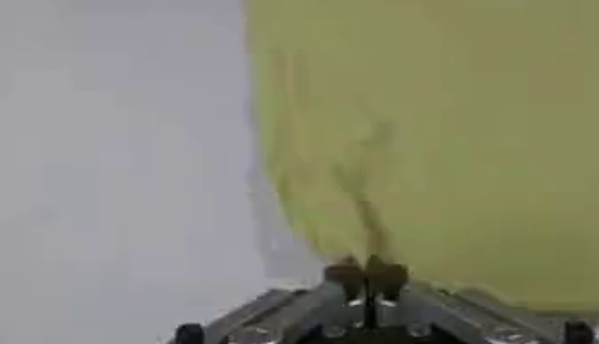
(1) Which is farther from the spot the photo was taken from, the T-shirt at x=596, y=113 or the point at x=218, y=277?
Solution: the T-shirt at x=596, y=113
(2) the depth at the point at x=455, y=227?
Solution: 274 mm
(3) Can you see whether the point at x=132, y=155 or the point at x=189, y=253 is farther from the camera?
Solution: the point at x=132, y=155
(4) How much is the distance from the point at x=147, y=20 to the T-shirt at x=596, y=113?
Solution: 338 mm
(5) how far apart the point at x=218, y=277 and the point at x=132, y=155
Solution: 106 mm
(6) What's the range from the camera to the point at x=147, y=20?
Solution: 471 mm
